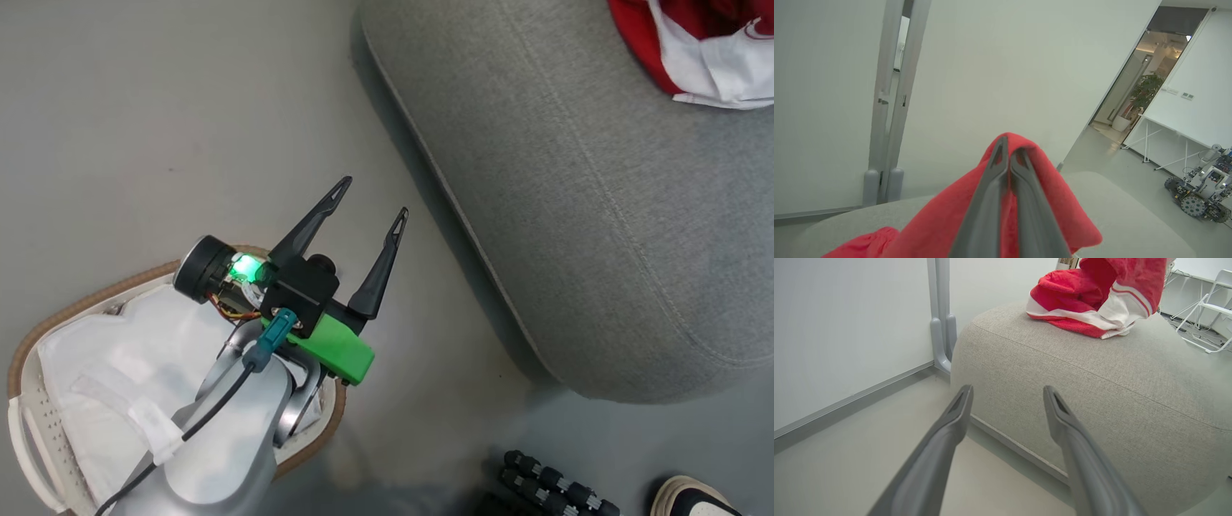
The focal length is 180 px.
Operator: camera to the point at x=1131, y=115 distance pls
I need it in feet. A rough figure will do.
Robot: 12
Operator: i need the depth for the seat located at x=1117, y=211
I need it in feet. A rough figure will do.
Robot: 2
Operator: depth from camera for the point at x=1163, y=192
I need it in feet. A rough figure will do.
Robot: 7
Operator: what is distance of the point at x=1130, y=150 to the camera
I need it in feet. A rough figure will do.
Robot: 11
Operator: What's nearer the camera in this picture, the point at x=1199, y=142 or the point at x=1101, y=92?
Robot: point at x=1101, y=92
Operator: So is the point at x=919, y=81 further from the camera than 0.84 feet, would you say? True or false?
Robot: true
